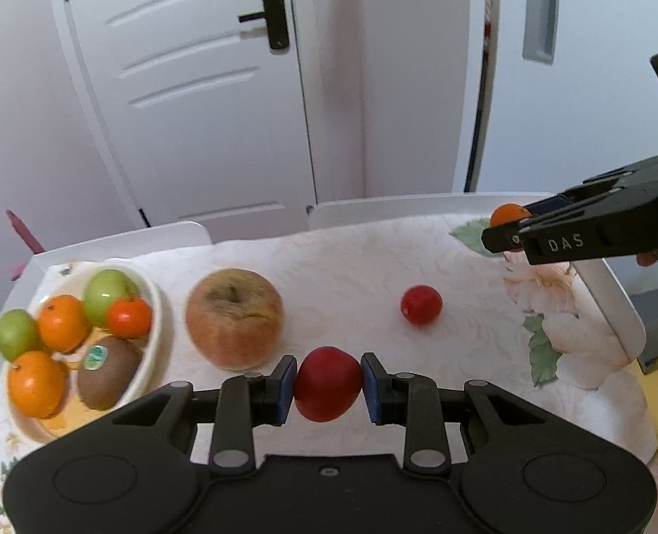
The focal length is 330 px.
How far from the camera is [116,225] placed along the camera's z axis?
1176 mm

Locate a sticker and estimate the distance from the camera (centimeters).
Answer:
(95, 357), 19.9 centimeters

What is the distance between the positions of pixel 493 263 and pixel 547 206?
4.03 inches

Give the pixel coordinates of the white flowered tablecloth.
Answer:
(343, 264)

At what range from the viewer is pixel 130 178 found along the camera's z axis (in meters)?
1.157

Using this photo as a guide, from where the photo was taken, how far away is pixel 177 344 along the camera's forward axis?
25.5cm

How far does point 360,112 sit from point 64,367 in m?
1.120

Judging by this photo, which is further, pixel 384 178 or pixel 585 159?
pixel 384 178

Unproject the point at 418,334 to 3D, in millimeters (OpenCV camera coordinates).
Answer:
(69, 52, 248)

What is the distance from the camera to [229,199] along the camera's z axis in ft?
4.273

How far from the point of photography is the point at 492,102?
0.309m

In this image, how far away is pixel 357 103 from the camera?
1056 millimetres

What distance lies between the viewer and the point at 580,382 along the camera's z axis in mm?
195

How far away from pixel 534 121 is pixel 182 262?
43.7 centimetres

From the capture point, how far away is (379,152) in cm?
87.2

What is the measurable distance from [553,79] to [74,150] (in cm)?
132.9

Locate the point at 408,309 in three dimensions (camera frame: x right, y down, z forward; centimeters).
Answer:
(5.9, 3.2, 24.5)

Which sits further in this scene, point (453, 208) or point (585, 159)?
point (585, 159)

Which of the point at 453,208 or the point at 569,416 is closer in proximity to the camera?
the point at 569,416
